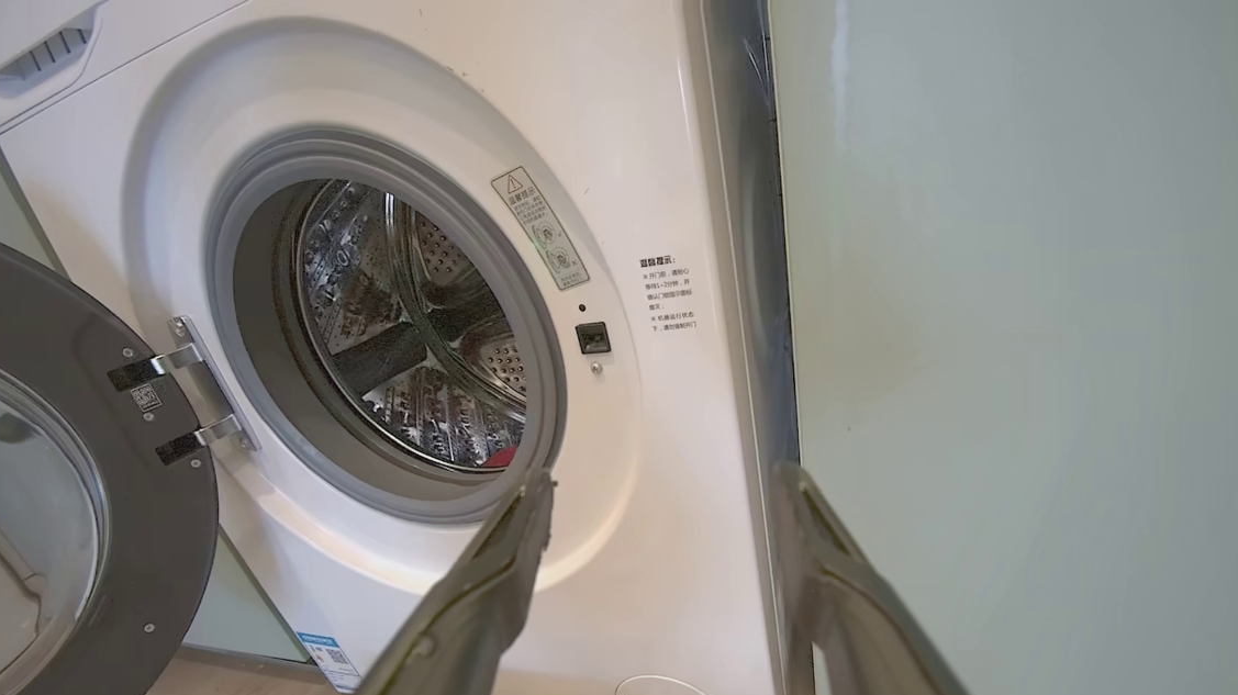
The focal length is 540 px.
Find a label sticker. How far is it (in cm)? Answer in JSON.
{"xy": [513, 185], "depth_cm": 34.4}
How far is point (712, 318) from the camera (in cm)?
33.5
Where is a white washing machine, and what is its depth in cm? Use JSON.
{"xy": [567, 261], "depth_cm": 35.9}
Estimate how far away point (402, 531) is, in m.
0.54
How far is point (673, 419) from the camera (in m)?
0.38
